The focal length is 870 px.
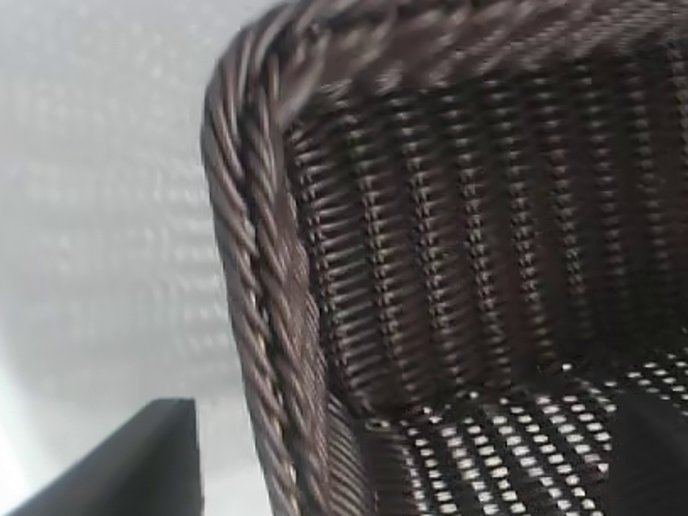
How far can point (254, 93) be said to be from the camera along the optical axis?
208 mm

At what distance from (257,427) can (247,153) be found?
0.227 ft

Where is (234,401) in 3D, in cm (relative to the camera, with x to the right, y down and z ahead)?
(-4.0, 5.3, 32.6)

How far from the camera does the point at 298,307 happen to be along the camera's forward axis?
23.6 centimetres

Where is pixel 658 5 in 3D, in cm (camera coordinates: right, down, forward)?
(9.4, -7.6, 25.6)

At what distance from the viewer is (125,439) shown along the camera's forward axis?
10.5cm

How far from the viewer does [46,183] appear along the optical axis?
294 mm

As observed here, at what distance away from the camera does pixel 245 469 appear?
0.332m

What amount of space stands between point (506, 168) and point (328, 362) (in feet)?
0.330

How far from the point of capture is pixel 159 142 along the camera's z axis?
0.302m

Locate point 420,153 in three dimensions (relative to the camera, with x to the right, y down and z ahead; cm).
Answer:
(2.8, -3.9, 32.3)

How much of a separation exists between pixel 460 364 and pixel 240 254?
0.149 m

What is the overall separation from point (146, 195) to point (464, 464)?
0.474ft

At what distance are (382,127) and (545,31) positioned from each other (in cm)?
7.4

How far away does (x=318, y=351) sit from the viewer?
1.040 feet

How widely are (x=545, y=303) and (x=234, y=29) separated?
0.159 m

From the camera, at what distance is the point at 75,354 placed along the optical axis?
30.6 centimetres

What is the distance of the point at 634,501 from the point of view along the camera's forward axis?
0.109m
